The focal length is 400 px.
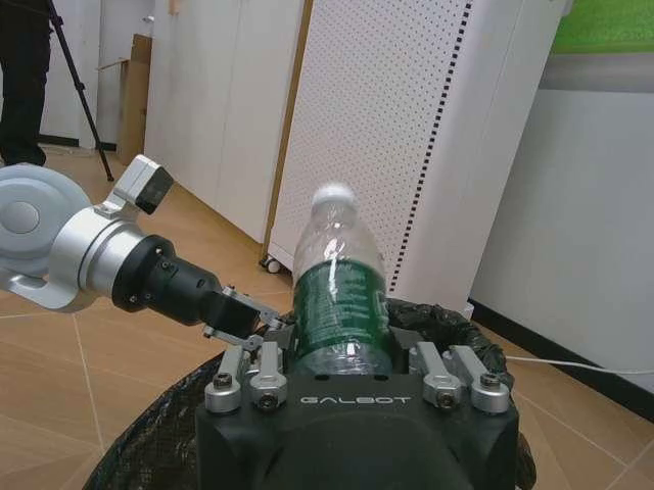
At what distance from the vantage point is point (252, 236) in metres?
1.345

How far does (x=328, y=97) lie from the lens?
102.4cm

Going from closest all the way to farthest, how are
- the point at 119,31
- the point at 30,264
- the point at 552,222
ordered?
the point at 30,264
the point at 552,222
the point at 119,31

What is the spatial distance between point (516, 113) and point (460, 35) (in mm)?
247

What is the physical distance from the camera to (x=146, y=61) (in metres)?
2.311

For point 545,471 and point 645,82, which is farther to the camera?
point 645,82

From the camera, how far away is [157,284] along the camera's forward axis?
315 mm

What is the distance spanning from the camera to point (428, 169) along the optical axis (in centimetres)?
78.8

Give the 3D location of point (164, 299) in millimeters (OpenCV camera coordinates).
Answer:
(-125, 40, 315)

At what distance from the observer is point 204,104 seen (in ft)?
5.446

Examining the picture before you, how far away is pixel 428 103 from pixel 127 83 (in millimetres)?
2175

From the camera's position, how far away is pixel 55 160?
2.261 m

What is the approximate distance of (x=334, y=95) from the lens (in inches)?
39.57

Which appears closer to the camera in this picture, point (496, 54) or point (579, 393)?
point (496, 54)

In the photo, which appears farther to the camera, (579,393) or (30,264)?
(579,393)

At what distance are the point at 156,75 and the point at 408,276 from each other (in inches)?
79.29

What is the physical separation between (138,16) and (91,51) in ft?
1.260

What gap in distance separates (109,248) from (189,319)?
0.082m

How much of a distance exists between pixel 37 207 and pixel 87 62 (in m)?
2.811

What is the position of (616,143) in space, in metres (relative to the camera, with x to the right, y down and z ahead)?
(0.697, -0.249, 0.934)

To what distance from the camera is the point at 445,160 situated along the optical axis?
0.779 m

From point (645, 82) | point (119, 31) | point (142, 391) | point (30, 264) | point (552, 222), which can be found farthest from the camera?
point (119, 31)

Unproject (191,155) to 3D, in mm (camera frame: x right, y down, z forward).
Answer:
(-585, -419, 1796)
